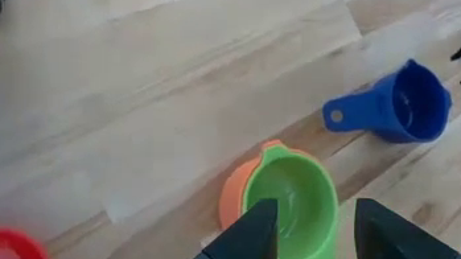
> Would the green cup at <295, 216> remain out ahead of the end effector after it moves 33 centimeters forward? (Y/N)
N.
